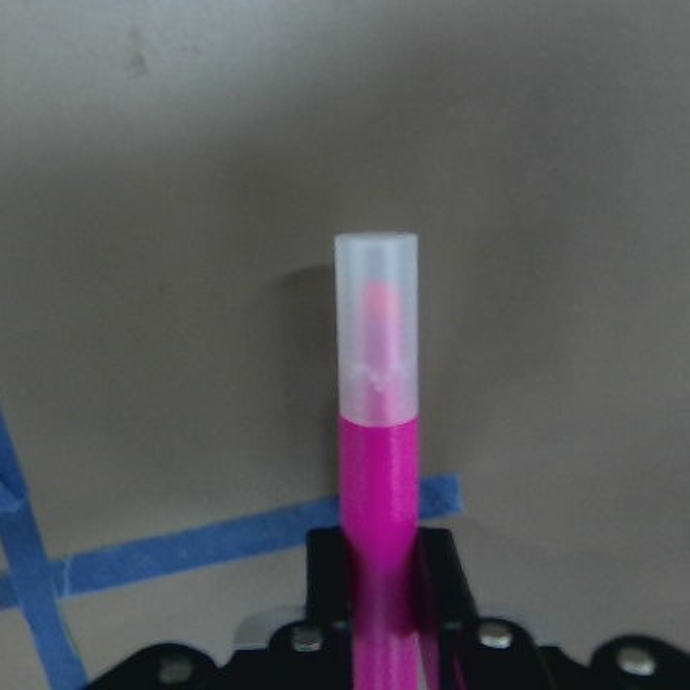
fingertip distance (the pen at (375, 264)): 7cm
